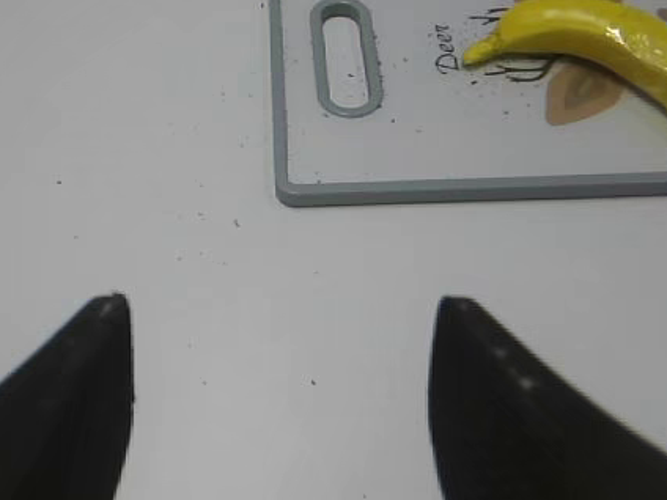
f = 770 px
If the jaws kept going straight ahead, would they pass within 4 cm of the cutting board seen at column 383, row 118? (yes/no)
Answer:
No
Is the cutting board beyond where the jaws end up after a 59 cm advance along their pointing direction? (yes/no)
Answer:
No
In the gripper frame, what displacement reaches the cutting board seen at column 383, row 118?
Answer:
6.4 cm right / 7.0 cm down / 33.2 cm forward
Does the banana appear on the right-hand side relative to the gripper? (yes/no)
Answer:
Yes
